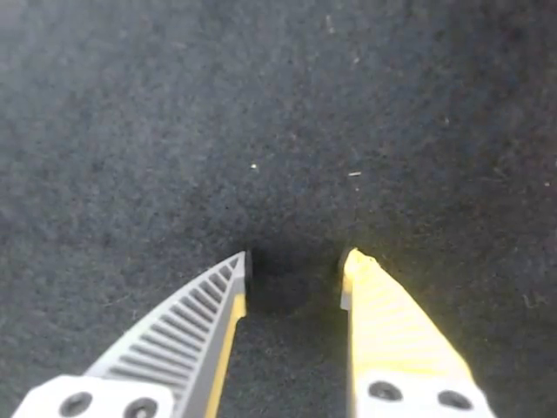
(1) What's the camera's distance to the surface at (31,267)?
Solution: Close to 12.3 centimetres.
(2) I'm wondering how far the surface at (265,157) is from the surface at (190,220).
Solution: Somewhere around 3.0 centimetres.
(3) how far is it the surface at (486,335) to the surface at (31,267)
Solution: Just about 14.5 centimetres.
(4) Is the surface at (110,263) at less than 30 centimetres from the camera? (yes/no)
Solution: yes
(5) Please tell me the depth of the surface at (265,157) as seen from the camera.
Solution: Maybe 10.8 centimetres.
